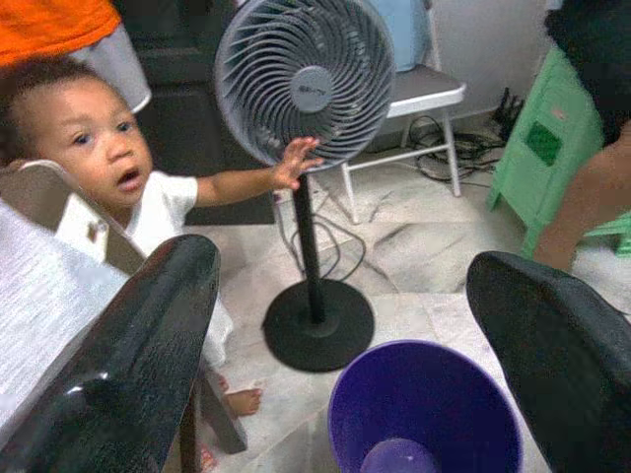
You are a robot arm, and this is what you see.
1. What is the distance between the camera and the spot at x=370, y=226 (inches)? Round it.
53 inches
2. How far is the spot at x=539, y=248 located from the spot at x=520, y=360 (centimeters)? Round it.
114 centimeters
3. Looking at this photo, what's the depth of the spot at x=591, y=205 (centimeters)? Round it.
88 centimeters
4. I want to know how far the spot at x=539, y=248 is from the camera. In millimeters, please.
1082 millimeters
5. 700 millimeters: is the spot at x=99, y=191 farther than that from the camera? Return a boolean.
False
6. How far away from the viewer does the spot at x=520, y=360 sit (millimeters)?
81 millimeters
